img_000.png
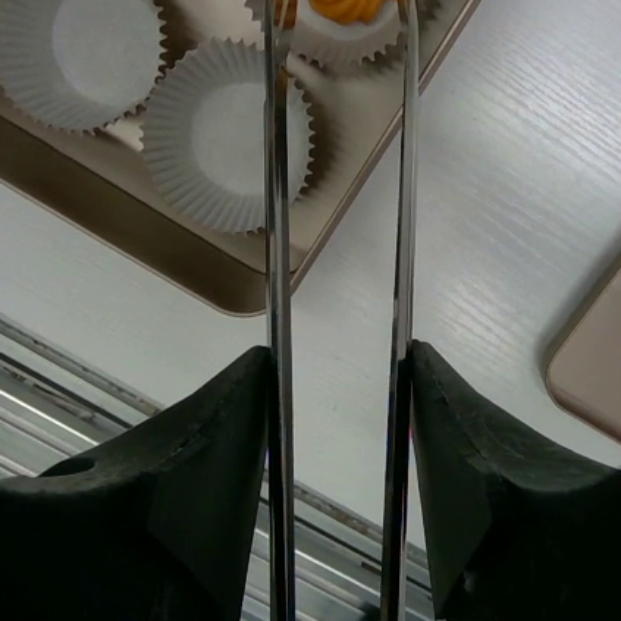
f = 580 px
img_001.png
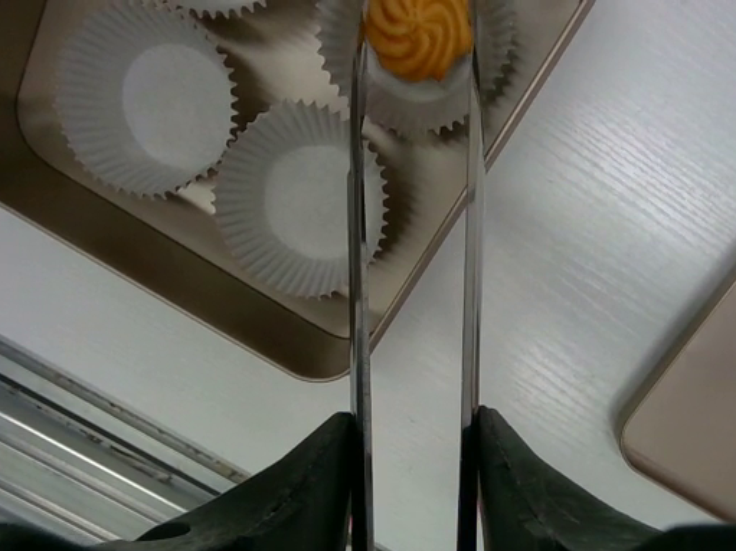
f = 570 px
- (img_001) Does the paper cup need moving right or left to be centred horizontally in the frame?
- right
